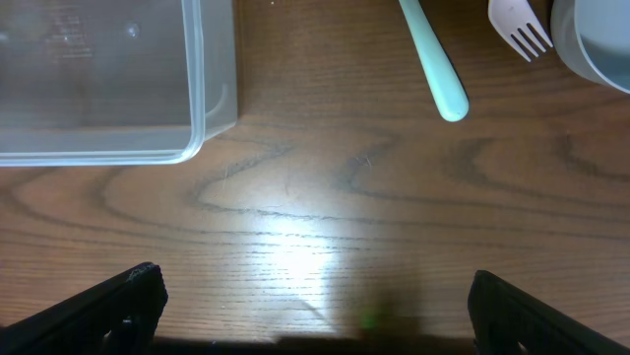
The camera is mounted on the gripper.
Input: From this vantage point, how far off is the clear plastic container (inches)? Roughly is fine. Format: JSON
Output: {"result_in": 11}
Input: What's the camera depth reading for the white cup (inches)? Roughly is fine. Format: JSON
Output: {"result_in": 9}
